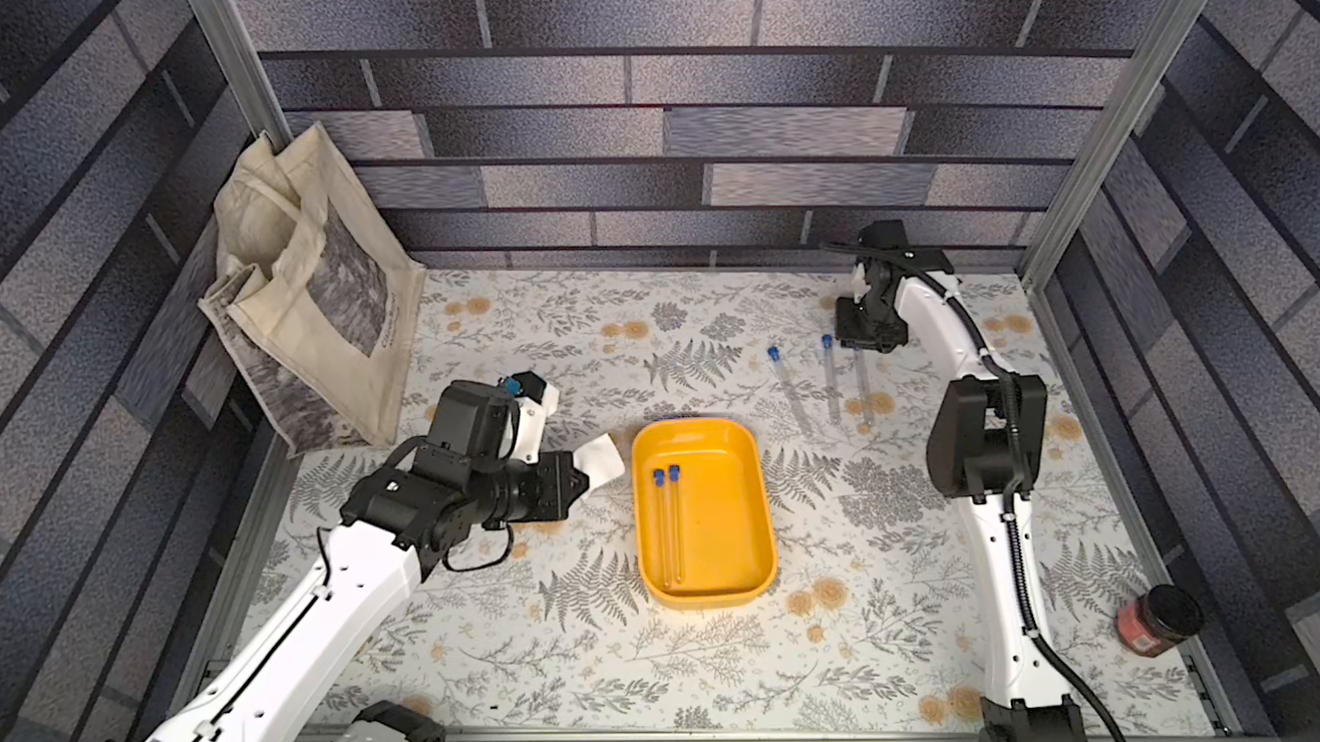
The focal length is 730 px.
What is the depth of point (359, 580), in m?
0.500
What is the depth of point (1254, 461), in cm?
81.1
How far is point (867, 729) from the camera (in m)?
0.797
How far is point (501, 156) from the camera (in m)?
1.102
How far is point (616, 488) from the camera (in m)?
0.979
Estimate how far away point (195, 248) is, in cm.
89.1
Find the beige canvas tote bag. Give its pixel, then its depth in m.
(314, 298), 0.919 m
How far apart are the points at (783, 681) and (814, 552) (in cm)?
16.2
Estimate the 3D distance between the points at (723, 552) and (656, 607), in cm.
10.8
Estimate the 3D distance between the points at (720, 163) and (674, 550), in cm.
58.0
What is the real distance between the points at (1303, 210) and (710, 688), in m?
0.805
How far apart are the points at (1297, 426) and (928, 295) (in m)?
0.392
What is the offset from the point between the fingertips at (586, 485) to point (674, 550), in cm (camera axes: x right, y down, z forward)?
10.1, 10.6, 12.0
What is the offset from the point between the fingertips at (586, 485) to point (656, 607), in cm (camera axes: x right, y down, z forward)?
7.7, 16.3, 8.1
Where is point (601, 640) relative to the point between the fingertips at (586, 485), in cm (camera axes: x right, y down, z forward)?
1.2, 19.4, 6.2
